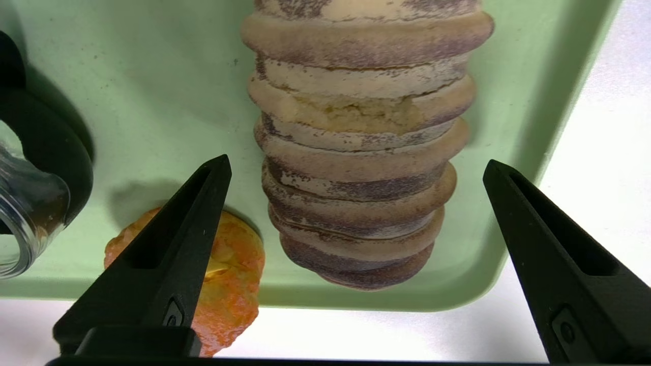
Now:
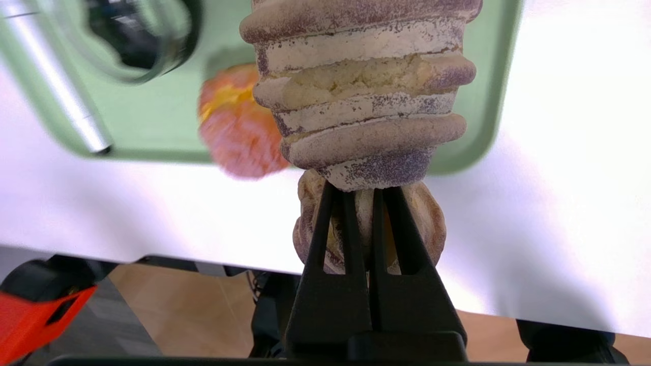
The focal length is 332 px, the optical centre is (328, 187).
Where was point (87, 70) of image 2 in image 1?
out of view
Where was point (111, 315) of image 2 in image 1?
hidden
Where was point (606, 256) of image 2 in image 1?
hidden
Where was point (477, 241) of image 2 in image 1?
[461, 345]
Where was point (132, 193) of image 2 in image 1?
[27, 318]
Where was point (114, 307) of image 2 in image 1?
hidden
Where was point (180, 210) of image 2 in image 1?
hidden
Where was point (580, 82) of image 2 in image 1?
[589, 216]
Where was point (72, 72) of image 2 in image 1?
out of view
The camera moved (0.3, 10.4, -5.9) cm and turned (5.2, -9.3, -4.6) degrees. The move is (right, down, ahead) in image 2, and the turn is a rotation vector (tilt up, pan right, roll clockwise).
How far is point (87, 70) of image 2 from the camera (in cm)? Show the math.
Same point in image 1: out of view, so can't triangulate
Depth by eye ≈ 27.9 cm
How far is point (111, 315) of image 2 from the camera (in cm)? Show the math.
Same point in image 1: hidden, so can't triangulate
Depth by eye ≈ 214.2 cm
